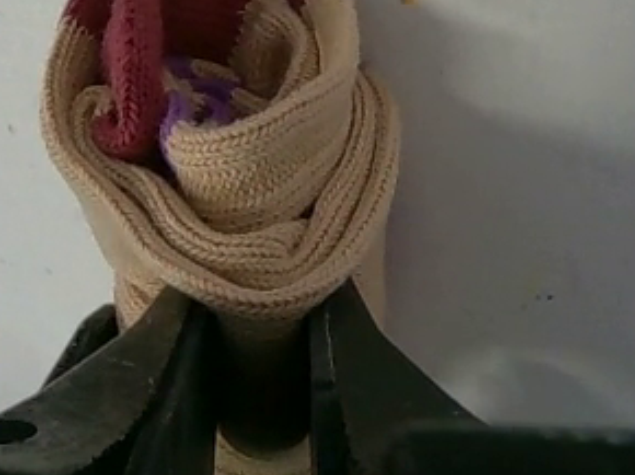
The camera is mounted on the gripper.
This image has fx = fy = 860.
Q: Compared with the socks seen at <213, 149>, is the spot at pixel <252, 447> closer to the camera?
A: Nope.
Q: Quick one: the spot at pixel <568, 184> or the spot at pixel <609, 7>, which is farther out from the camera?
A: The spot at pixel <568, 184>.
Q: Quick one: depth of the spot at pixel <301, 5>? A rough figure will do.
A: 138 millimeters.
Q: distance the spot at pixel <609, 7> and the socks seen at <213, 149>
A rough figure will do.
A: 62 millimeters.
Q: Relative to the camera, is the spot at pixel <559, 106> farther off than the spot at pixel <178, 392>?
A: Yep.
